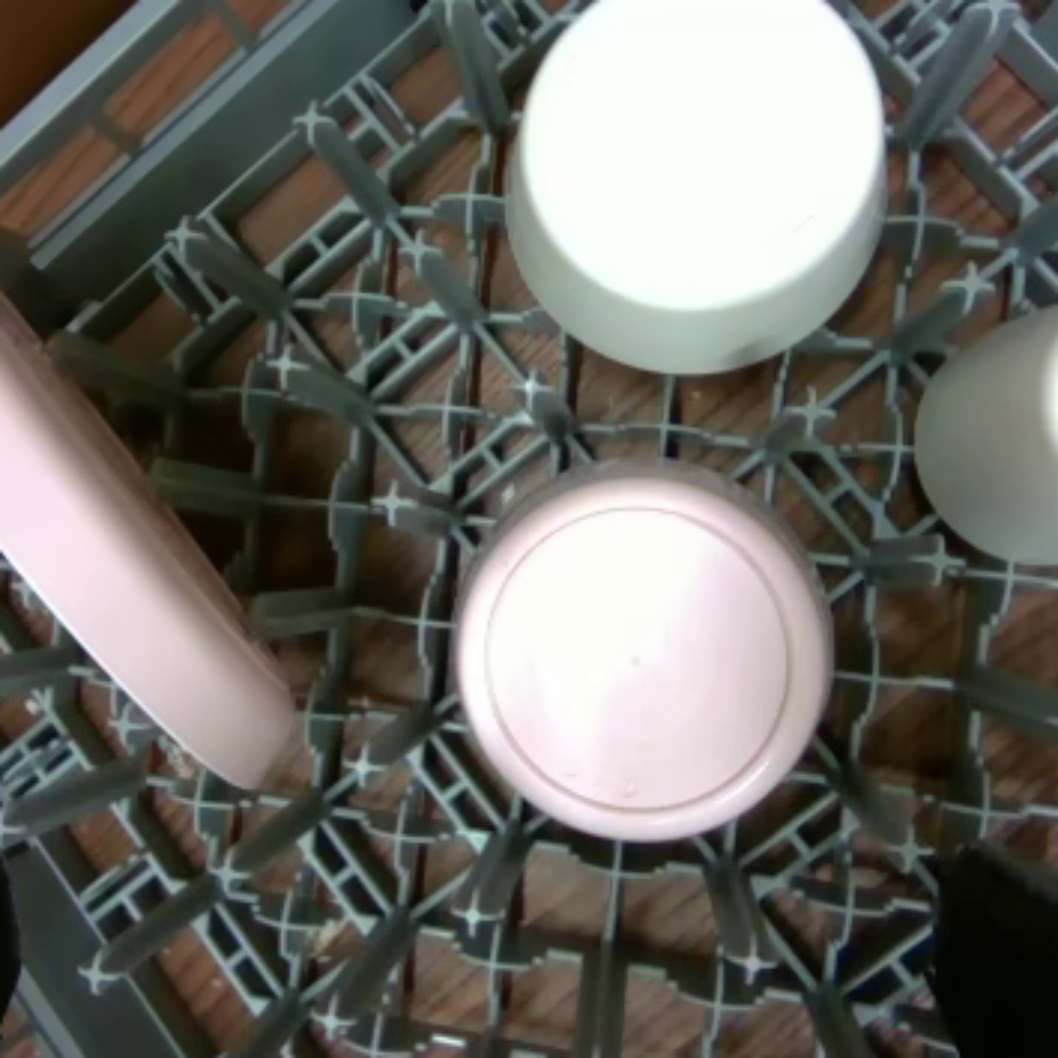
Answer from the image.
(1) Suppose a robot must pull the white bowl seen at [688, 165], not push it, so it lines up with the image centre. Which side of the white bowl seen at [688, 165] should the gripper hold, left or right?
Solution: left
(2) Hit the white bowl seen at [688, 165] from its right side, as seen in the image: would it move toward the picture's middle?
Solution: yes
